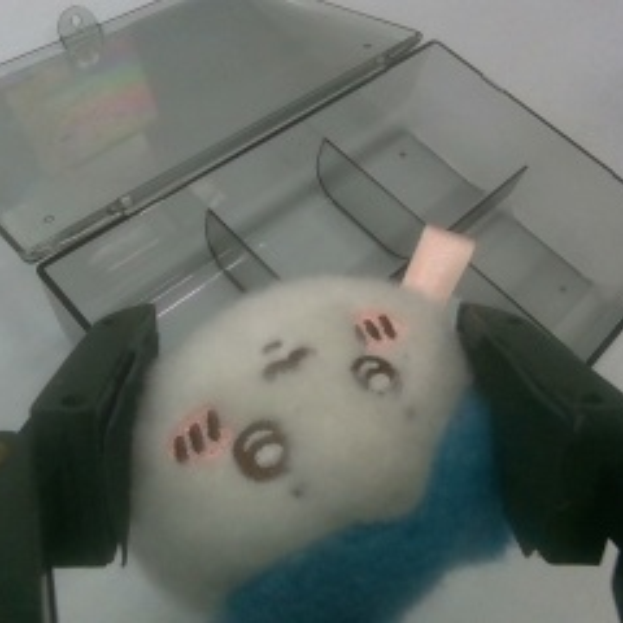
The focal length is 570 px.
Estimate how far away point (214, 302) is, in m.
0.206
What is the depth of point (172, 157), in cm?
23.9
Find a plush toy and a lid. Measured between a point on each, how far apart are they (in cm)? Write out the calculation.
Plush toy: pixel (317, 499), depth ≈ 7.2 cm
Lid: pixel (66, 136), depth ≈ 23.7 cm
Gap in the image plane ≈ 13.1 cm
Depth gap = 23.7 - 7.2 = 16.5 cm
Total distance = √(gap in the image plane² + depth gap²) = √(13.1² + 16.5²) = 21.1 cm
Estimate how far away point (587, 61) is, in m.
0.316
